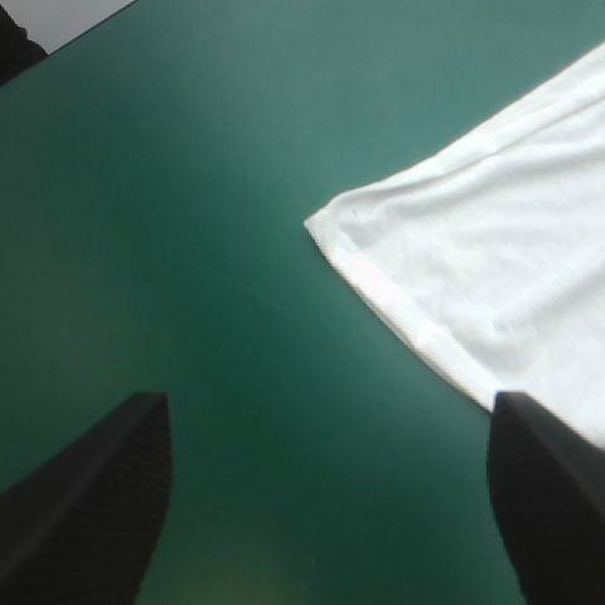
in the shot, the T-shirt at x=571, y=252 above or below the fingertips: above
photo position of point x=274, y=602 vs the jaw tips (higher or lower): lower
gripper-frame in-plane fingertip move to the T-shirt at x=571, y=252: right: 15.1 cm; down: 5.4 cm
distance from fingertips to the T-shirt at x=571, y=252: 30.8 cm
